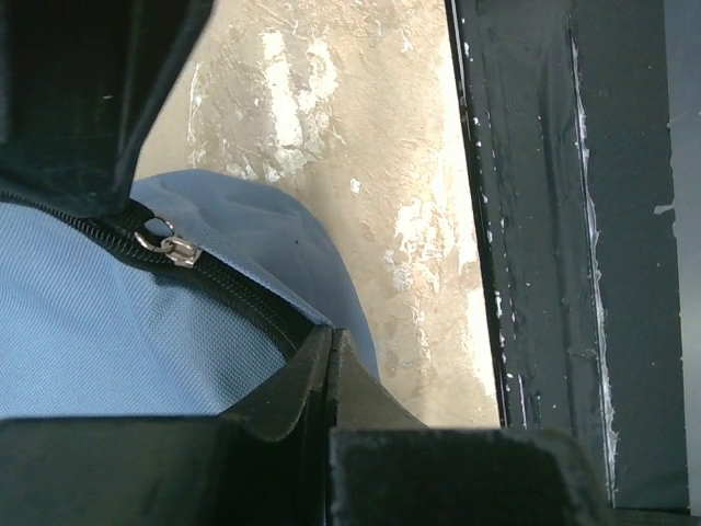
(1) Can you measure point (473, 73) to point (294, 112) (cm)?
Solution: 11.3 centimetres.
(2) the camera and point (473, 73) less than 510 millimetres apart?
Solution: Yes.
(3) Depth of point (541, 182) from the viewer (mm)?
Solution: 261 millimetres.
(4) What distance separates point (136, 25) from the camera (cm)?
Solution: 6.7 centimetres.
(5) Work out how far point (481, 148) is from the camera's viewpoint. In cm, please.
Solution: 26.2 centimetres.
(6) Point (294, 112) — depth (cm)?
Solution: 26.9 centimetres.
